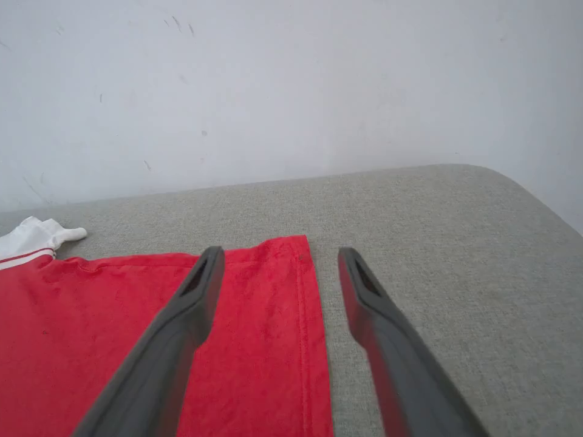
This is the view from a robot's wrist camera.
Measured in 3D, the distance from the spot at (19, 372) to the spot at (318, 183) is 36.4 cm.
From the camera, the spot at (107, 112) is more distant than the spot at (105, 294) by 23.9 cm.
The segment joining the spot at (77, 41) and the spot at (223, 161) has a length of 28.3 cm.
